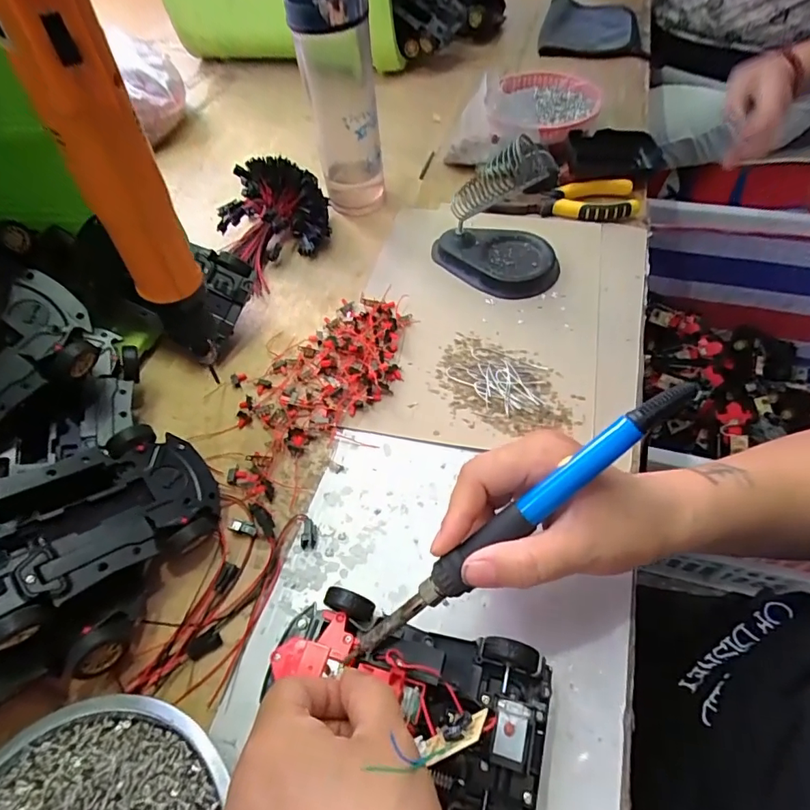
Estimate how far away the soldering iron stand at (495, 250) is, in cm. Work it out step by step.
Edge pixels: (520, 135), (520, 299)
Actual size ≈ 14.1 cm
Size in pixels = 299 − 135 = 164 px
Focal length ≈ 490 px
Depth = focal length × actual size / size in pixels = 490 × 14.1 / 164 = 42.1 cm
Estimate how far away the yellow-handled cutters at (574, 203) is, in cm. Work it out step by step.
Edge pixels: (488, 210), (641, 202)
Actual size ≈ 15.6 cm
Size in pixels = √((641 − 488)² + (210 − 202)²) = 153 px
Depth = focal length × actual size / size in pixels = 490 × 15.6 / 153 = 50.0 cm
